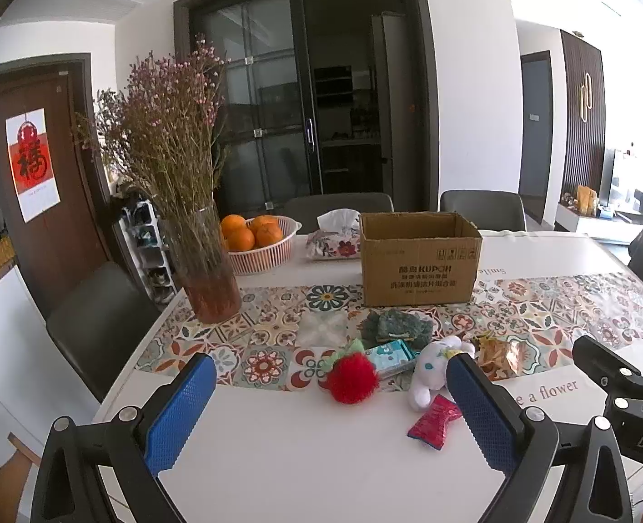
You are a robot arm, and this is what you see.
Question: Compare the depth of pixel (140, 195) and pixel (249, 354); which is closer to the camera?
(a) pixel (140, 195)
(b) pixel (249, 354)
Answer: b

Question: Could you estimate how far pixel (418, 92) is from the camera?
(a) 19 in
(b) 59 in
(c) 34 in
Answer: b

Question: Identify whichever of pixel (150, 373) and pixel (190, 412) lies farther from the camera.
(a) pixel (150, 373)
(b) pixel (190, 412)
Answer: a

